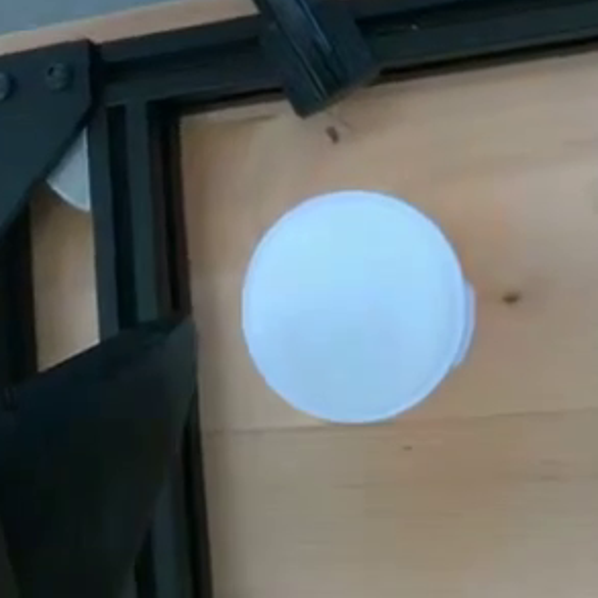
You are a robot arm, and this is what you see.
Jaw opening for the white cap, in m? Just the number. -> 0.045
